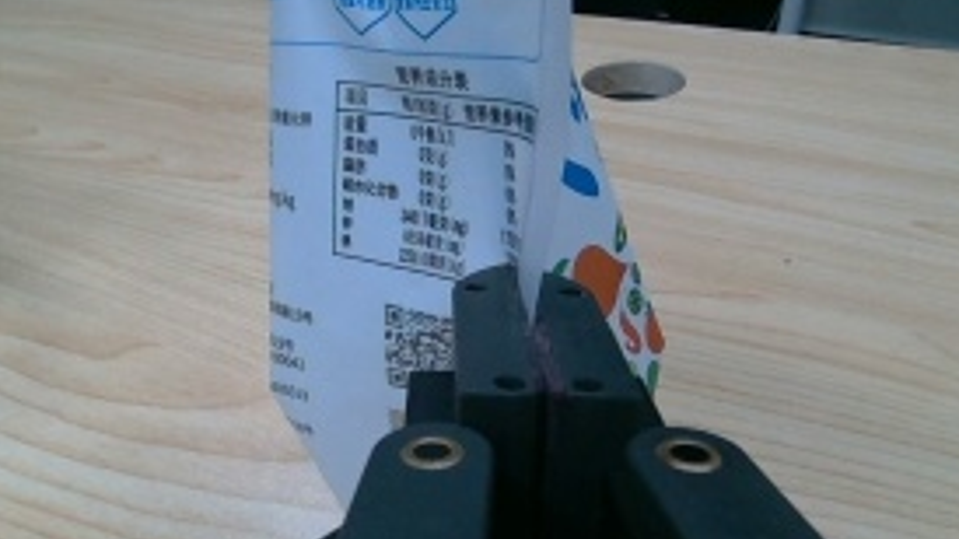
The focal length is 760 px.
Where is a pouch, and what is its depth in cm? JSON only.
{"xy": [414, 152], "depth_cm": 11.8}
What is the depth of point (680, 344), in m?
0.221
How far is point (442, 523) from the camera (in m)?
0.063
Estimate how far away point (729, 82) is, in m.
0.360
